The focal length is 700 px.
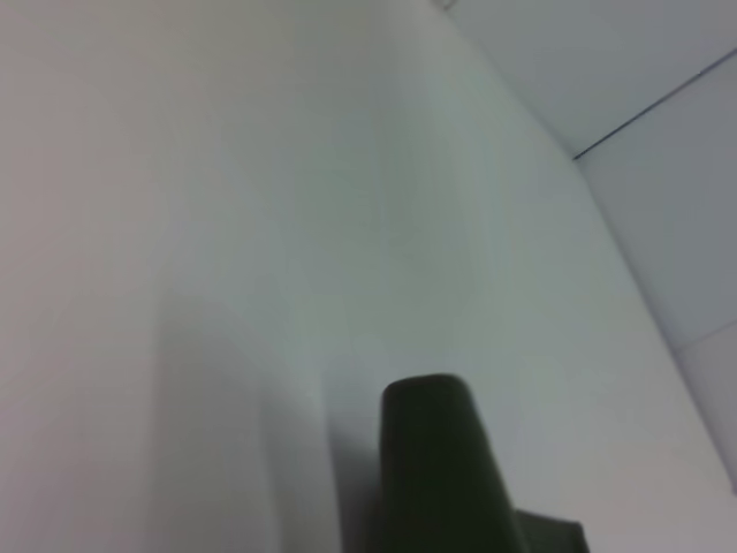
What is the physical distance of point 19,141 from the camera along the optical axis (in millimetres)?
228

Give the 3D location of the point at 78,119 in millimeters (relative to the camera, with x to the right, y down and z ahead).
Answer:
(-102, -59, 257)

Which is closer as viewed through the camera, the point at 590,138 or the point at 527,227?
the point at 527,227

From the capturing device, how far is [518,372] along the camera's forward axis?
464 mm

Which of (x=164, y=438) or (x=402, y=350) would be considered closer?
(x=164, y=438)

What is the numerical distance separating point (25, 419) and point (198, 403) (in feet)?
0.191

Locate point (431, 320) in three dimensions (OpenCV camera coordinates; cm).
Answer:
(4.1, 2.3, 40.1)

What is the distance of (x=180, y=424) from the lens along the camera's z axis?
0.713 ft

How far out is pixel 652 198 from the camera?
1.030 meters

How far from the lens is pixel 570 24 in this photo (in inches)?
37.80

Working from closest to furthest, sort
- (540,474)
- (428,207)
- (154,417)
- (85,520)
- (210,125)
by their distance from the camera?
(85,520), (154,417), (210,125), (540,474), (428,207)

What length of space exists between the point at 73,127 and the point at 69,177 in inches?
0.99

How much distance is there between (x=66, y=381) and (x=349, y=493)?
11.5 cm

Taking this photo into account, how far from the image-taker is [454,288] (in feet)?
1.502

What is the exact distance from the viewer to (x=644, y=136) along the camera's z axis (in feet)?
3.517

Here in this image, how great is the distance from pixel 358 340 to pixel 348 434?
0.056m

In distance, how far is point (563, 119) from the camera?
1.077m

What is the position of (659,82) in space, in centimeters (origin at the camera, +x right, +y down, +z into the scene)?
(44.0, -29.2, 104.3)

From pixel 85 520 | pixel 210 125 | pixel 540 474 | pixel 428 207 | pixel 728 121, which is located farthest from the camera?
pixel 728 121

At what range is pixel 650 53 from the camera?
1005 mm

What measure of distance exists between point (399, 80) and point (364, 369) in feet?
1.218

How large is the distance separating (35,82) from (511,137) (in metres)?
0.695

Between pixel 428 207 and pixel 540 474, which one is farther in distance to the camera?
pixel 428 207
